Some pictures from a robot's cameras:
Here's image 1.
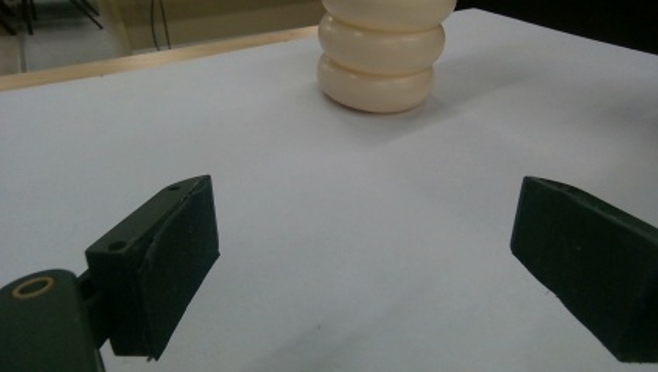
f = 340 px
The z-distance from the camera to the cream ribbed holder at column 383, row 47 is two hundred forty-four millimetres.
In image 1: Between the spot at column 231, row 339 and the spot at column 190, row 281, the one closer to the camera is the spot at column 190, row 281.
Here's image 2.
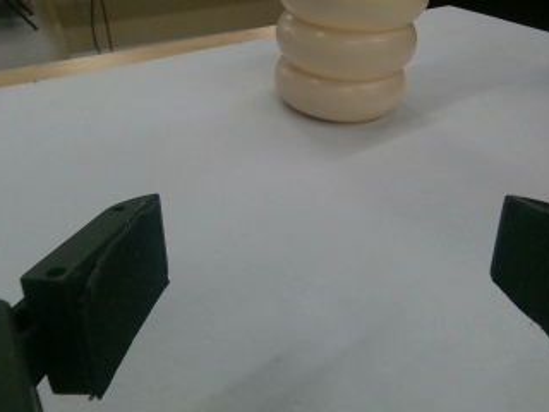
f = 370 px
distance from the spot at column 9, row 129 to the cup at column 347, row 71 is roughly two hundred thirty-four millimetres
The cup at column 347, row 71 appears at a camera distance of two hundred forty-nine millimetres.
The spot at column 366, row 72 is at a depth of two hundred fifty millimetres.
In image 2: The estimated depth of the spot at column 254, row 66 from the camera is three hundred sixty-four millimetres.
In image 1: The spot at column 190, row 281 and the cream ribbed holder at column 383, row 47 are two hundred nineteen millimetres apart.
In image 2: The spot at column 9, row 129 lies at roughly two hundred sixty-one millimetres from the camera.
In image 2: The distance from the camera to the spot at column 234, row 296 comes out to one hundred sixty-three millimetres.
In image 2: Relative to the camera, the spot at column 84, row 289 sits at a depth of sixty-three millimetres.
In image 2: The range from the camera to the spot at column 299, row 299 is one hundred sixty-two millimetres.
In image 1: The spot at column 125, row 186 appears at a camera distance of one hundred ninety-nine millimetres.
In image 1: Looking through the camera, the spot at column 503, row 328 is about one hundred forty-five millimetres away.
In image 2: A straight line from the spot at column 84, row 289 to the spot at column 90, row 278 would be two millimetres long.
